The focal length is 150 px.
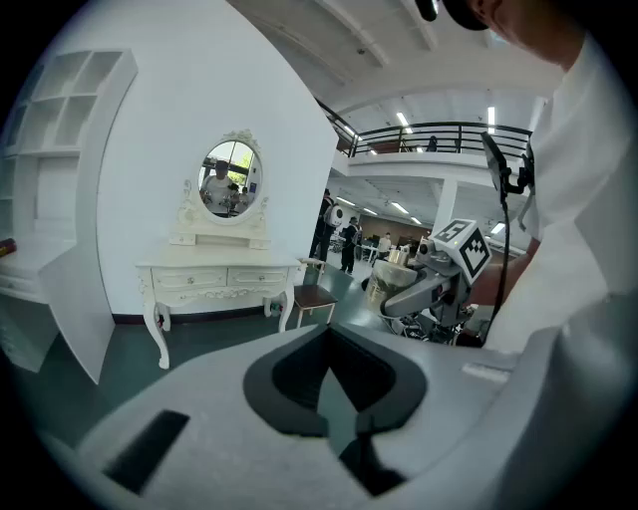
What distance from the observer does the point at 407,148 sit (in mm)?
3010

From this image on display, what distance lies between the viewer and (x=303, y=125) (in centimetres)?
114.6

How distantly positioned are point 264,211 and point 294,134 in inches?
29.58

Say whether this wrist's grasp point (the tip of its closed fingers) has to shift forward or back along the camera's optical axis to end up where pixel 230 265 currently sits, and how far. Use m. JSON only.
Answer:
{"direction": "forward", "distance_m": 0.673}

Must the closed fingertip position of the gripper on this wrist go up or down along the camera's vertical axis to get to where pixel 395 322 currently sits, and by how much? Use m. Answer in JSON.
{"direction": "down", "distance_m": 0.888}

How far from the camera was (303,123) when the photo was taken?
113.7 centimetres

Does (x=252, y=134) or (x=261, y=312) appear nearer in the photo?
(x=252, y=134)

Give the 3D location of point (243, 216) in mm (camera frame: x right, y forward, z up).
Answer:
(-611, 1089, 292)

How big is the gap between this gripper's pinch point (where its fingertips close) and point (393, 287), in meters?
0.111

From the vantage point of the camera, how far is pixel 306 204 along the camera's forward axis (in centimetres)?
149.3

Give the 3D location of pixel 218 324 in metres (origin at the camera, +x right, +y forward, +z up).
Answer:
(-0.974, 1.189, -0.671)

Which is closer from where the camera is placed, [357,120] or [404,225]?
[357,120]

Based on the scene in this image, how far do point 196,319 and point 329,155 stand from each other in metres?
2.138

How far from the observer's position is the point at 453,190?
199.0 cm

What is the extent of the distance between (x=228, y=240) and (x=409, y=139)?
4196 millimetres

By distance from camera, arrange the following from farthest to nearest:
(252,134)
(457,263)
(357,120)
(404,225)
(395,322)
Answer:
(404,225)
(357,120)
(395,322)
(252,134)
(457,263)

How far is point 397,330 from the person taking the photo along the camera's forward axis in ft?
5.777

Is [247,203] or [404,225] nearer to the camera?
[247,203]

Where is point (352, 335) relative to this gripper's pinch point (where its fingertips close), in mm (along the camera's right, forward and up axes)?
(12, -20, 0)

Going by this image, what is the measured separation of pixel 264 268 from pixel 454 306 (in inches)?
36.55

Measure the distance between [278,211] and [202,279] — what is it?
843mm

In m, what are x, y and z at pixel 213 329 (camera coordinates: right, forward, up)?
(-0.982, 1.116, -0.691)

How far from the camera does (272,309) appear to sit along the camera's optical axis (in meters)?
1.492

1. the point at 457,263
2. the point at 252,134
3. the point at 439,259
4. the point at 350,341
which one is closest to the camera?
the point at 350,341

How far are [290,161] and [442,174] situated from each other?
2695mm

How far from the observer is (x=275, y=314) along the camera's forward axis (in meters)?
1.533

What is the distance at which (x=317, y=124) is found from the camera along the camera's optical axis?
1.237 m
